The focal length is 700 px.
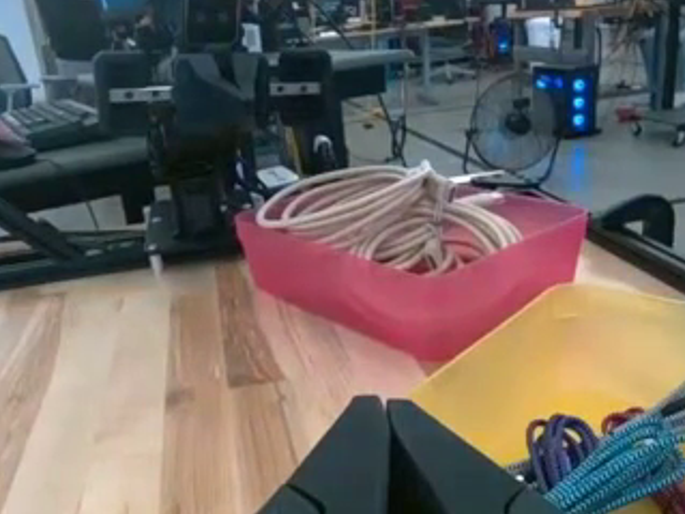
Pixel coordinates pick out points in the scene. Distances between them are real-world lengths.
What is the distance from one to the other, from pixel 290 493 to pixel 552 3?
4.597m

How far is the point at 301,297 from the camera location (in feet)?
1.820

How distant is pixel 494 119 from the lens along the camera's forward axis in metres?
3.911

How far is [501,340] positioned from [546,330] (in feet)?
0.193

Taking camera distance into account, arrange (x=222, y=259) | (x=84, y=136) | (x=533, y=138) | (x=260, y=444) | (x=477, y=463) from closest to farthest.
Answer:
(x=477, y=463) → (x=260, y=444) → (x=222, y=259) → (x=84, y=136) → (x=533, y=138)

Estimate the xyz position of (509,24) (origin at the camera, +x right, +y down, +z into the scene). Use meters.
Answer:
(0.976, -1.346, 4.237)

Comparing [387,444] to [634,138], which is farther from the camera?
[634,138]

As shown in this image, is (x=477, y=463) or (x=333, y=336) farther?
(x=333, y=336)

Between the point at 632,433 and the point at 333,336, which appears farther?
the point at 333,336

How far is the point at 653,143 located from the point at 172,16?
4.103m

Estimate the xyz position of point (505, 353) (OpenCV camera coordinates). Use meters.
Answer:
(0.091, 0.054, 0.391)

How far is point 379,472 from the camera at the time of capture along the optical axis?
78mm

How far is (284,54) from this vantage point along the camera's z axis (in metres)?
0.581

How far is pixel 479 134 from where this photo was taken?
390.3 cm

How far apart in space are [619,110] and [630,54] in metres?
0.408

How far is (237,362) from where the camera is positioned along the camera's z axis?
47.7 centimetres

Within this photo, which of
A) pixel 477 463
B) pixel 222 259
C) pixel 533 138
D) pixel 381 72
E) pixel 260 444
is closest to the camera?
pixel 477 463

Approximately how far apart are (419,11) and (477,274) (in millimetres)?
3982

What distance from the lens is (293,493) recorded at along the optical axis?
2.85 inches

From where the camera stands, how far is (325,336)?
1.650 ft

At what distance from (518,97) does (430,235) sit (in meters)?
3.578

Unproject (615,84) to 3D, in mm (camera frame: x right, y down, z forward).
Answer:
(1692, -1058, 4495)

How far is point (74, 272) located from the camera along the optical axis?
0.687 metres
